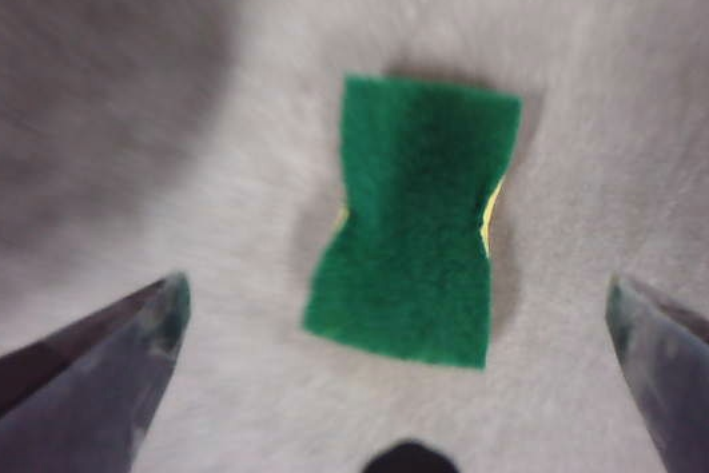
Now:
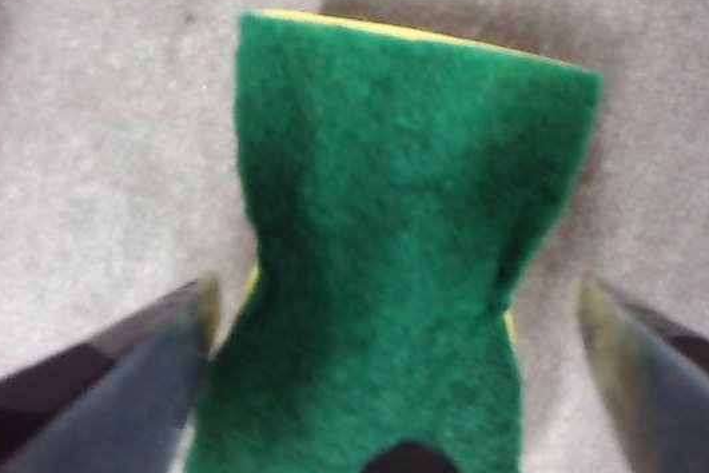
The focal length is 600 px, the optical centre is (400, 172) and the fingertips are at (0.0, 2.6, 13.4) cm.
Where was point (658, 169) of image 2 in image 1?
[569, 161]
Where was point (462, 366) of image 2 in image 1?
[457, 251]
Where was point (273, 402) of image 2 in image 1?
[354, 271]
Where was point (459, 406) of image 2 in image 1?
[455, 272]
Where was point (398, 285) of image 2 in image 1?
[422, 202]
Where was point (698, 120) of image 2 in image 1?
[591, 135]
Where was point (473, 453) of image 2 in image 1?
[462, 297]
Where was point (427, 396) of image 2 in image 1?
[437, 263]
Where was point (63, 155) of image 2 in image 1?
[233, 165]
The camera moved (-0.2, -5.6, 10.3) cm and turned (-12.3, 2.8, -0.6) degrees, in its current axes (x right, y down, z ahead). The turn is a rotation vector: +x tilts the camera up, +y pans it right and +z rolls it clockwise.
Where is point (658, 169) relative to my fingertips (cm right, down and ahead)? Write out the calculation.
Match in image 1: (569, 161)
Lens distortion: small
With the camera's turn undone = (569, 161) rotated by (12.3, -2.8, 0.6) degrees = (543, 32)
Shift in y = 32 - 169 = -137 px
Pixels from centre = 32 - 172 = -140 px
Depth = (focal length × move down - pixels from centre × move ahead) / shift = (600 × (-5.6) - (-140) × 10.3) / (-137) = (-3360 - (-1442)) / (-137) = -1918 / (-137) = 14.0 cm
Right of the camera = (x - centre x) × depth / focal length = (658 - 400) × 14.0 / 600 = 6.0 cm
Down from the camera = (y - centre y) × depth / focal length = (169 - 172) × 14.0 / 600 = -0.1 cm
Offset = (right, down, depth) - fingertips = (6.0, -0.1, 14.0) - (0.0, 2.6, 13.4) = (6.0, -2.7, 0.6) cm
Would the fingertips close on that exact spot? no
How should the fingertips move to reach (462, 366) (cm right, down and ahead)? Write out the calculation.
Match in image 1: (457, 251)
Lens distortion: small
With the camera's turn undone = (457, 251) rotated by (12.3, -2.8, 0.6) degrees = (427, 122)
Shift in y = 122 - 366 = -244 px
Pixels from centre = 122 - 172 = -50 px
Depth = (focal length × move down - pixels from centre × move ahead) / shift = (600 × (-5.6) - (-50) × 10.3) / (-244) = (-3360 - (-515)) / (-244) = -2845 / (-244) = 11.7 cm
Right of the camera = (x - centre x) × depth / focal length = (462 - 400) × 11.7 / 600 = 1.2 cm
Down from the camera = (y - centre y) × depth / focal length = (366 - 172) × 11.7 / 600 = 3.8 cm
Offset = (right, down, depth) - fingertips = (1.2, 3.8, 11.7) - (0.0, 2.6, 13.4) = (1.2, 1.2, -1.7) cm
Would the fingertips close on that exact spot? yes
